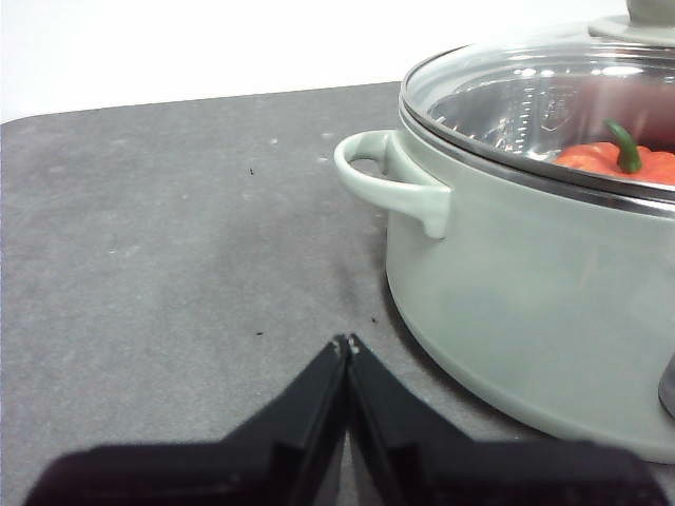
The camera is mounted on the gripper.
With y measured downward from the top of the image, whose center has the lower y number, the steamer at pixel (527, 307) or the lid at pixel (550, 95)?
the lid
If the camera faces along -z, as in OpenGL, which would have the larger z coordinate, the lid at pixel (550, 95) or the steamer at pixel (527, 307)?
the steamer
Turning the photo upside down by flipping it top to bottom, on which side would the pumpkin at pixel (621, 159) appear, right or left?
right
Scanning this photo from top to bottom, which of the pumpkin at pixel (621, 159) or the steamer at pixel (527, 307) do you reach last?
the steamer
